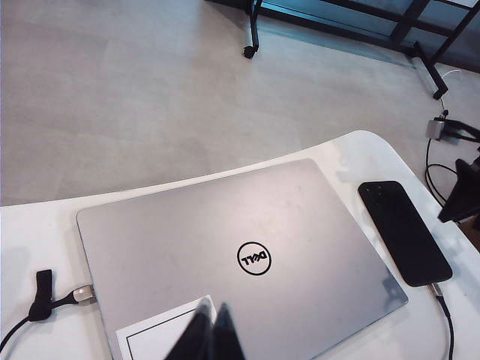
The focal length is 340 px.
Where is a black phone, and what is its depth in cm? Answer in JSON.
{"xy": [404, 232], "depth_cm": 48.4}
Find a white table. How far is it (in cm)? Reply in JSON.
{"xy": [45, 225], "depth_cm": 35.9}
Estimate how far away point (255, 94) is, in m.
1.701
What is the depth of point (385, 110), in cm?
194.3
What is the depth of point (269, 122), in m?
1.601
